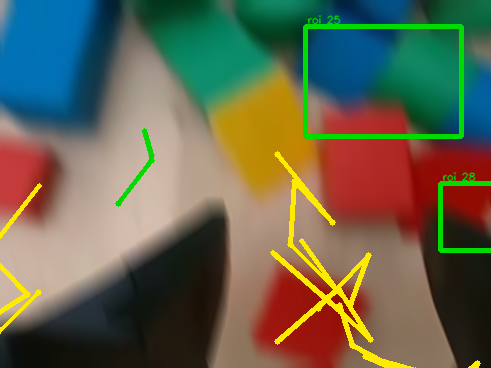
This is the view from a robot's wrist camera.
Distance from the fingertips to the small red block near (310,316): 0.06 m.
